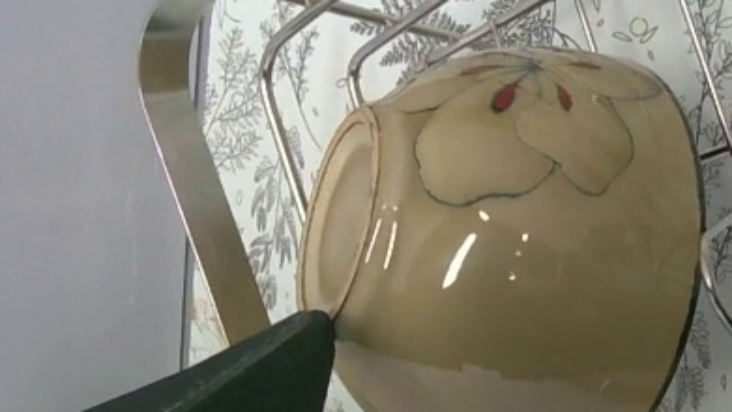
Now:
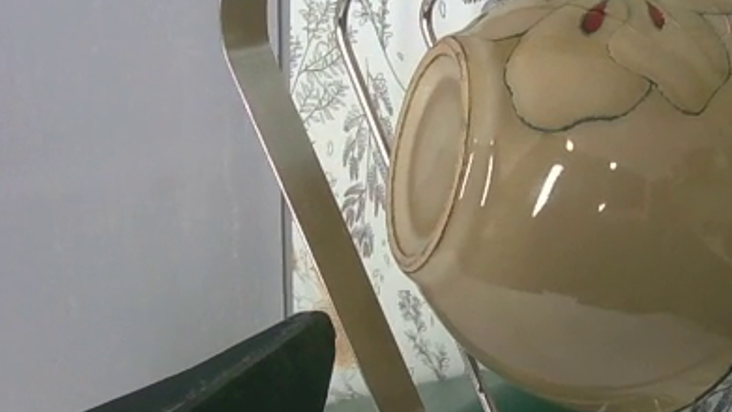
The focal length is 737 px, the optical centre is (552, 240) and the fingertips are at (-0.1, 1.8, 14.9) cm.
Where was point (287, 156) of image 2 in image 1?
[196, 202]
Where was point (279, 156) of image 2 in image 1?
[189, 201]
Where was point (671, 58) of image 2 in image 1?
[577, 140]
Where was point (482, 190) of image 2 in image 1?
[385, 256]
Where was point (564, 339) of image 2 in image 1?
[469, 408]
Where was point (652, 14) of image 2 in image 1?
[561, 96]
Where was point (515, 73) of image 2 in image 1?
[425, 147]
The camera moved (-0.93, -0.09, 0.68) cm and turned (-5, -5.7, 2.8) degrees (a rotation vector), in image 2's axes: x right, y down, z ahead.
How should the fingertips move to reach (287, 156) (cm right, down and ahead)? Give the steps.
In image 1: (196, 202)
Lens distortion: too large to triangulate
Estimated depth ≈ 19.4 cm
Right of the camera = (x − centre x) × depth ÷ focal length = (287 − 552) × 19.4 ÷ 737 = -7.0 cm
Down from the camera = (y − centre y) × depth ÷ focal length = (156 − 240) × 19.4 ÷ 737 = -2.2 cm
Offset = (right, down, depth) − fingertips = (-7.0, -2.2, 19.4) − (-0.1, 1.8, 14.9) = (-6.9, -4.0, 4.5) cm
If I closed now, would that point be between the fingertips? no
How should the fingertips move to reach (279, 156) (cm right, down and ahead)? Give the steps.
In image 1: (189, 201)
Lens distortion: too large to triangulate
Estimated depth ≈ 19.4 cm
Right of the camera = (x − centre x) × depth ÷ focal length = (279 − 552) × 19.4 ÷ 737 = -7.2 cm
Down from the camera = (y − centre y) × depth ÷ focal length = (156 − 240) × 19.4 ÷ 737 = -2.2 cm
Offset = (right, down, depth) − fingertips = (-7.2, -2.2, 19.4) − (-0.1, 1.8, 14.9) = (-7.1, -4.0, 4.5) cm
If I closed now, would that point be between the fingertips? no
